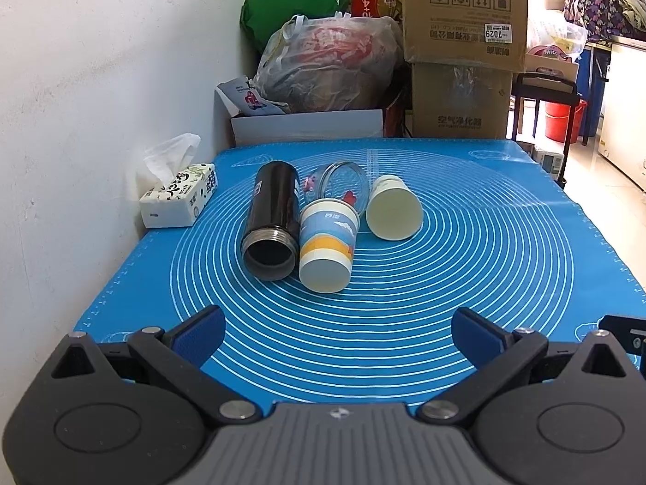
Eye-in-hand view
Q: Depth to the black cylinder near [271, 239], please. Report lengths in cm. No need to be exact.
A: Maybe 34 centimeters.
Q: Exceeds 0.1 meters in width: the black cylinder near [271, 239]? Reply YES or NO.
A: NO
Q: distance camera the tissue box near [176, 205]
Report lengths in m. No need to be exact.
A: It's 0.46 meters away.
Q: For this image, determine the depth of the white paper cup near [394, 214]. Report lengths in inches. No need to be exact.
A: The camera is 16 inches from the white paper cup near [394, 214].
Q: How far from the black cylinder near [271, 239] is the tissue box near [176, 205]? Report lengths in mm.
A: roughly 209 millimeters
